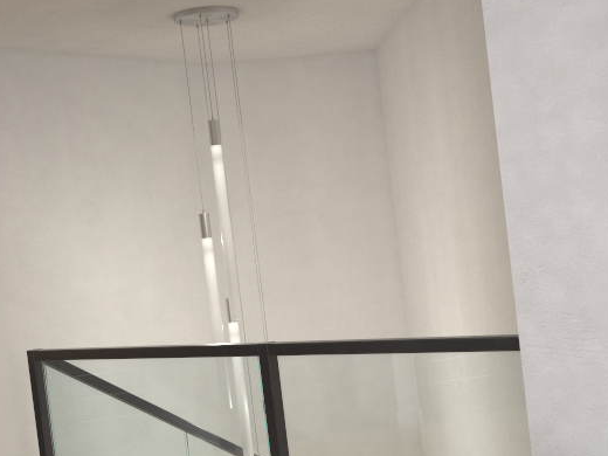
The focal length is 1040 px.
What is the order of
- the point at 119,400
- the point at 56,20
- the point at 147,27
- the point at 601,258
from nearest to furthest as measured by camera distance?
1. the point at 601,258
2. the point at 119,400
3. the point at 56,20
4. the point at 147,27

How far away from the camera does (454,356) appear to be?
3610 mm

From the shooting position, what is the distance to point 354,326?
25.3 feet

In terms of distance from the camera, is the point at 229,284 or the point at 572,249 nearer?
the point at 572,249

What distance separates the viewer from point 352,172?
772cm

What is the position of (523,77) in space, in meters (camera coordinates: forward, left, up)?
(1.25, -0.27, 0.18)

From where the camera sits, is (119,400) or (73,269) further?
(73,269)

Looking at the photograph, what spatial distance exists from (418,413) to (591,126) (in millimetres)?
2655

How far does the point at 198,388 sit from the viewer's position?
4448mm

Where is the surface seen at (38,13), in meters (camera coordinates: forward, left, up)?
(5.50, 1.37, 1.11)

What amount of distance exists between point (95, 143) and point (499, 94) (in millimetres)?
5742

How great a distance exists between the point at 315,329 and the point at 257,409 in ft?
11.3

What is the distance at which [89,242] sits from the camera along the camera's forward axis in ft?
21.9

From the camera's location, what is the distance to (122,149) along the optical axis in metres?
6.94

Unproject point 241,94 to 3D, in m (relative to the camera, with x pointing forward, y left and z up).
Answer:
(7.65, 0.45, 0.98)

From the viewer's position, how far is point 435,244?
6.39 metres

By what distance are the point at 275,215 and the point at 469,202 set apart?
2.49m

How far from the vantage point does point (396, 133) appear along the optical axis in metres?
7.25

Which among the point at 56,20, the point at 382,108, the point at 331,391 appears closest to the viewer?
the point at 331,391

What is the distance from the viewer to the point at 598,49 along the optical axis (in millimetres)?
1183

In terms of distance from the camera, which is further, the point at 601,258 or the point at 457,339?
the point at 457,339

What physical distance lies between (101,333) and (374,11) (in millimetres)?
2648

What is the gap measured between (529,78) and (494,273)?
154 inches
